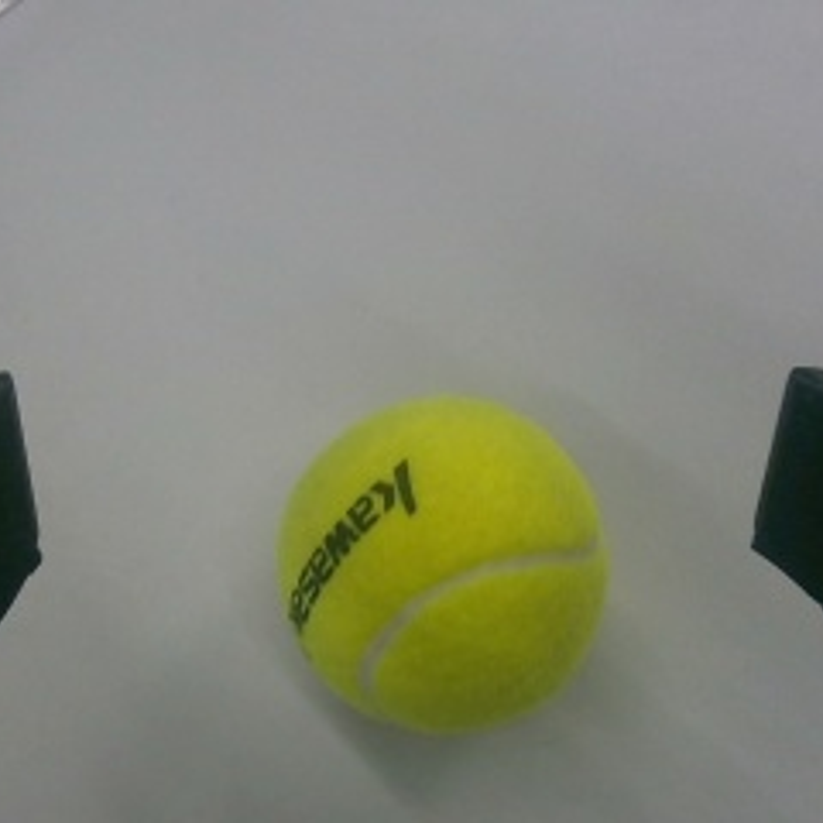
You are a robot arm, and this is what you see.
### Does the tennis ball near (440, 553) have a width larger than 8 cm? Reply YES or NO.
NO

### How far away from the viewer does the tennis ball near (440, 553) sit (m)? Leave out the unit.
0.124

